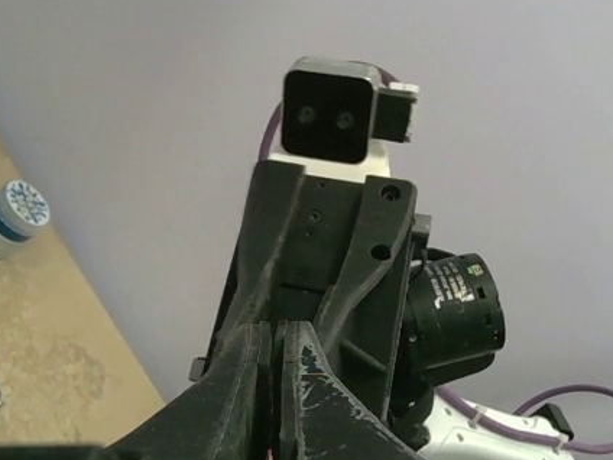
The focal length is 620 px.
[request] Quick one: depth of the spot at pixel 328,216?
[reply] It's 25.9 cm away.
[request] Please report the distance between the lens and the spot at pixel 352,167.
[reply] Approximately 28.6 cm.
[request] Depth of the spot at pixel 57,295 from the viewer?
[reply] About 75.8 cm from the camera.
